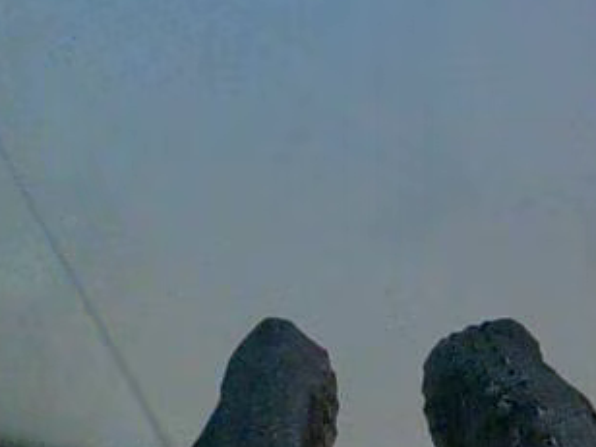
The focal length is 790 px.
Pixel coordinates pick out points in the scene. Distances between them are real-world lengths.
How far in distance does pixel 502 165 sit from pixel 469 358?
0.240 m

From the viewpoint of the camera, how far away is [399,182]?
1.129ft

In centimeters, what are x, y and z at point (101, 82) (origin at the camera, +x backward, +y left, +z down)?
(-36.9, 8.9, -6.3)

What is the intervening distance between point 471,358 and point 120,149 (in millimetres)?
331

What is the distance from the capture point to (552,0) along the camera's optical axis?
0.862 feet

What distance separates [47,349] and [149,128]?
26.4cm

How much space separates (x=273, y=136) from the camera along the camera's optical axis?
0.353 metres

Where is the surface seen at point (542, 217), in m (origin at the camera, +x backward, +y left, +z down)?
(-0.328, -0.103, -0.002)

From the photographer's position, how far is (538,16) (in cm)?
26.8

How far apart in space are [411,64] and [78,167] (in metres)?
0.199

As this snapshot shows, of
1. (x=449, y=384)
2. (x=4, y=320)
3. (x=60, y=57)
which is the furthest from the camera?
(x=4, y=320)

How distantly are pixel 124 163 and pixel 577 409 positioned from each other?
1.156 ft

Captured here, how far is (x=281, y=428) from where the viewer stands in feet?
0.240

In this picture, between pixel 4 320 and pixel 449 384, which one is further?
pixel 4 320

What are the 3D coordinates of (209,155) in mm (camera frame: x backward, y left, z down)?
(-377, 41, -31)

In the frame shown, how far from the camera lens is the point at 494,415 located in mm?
77

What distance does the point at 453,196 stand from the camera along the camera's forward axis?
33.8 cm

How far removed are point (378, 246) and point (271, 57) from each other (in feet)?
0.352

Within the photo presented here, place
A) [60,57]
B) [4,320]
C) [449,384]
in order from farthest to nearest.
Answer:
[4,320] → [60,57] → [449,384]

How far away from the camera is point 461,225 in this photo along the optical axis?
34.8cm

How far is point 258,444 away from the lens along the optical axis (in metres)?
0.070

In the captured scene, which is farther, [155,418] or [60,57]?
[155,418]
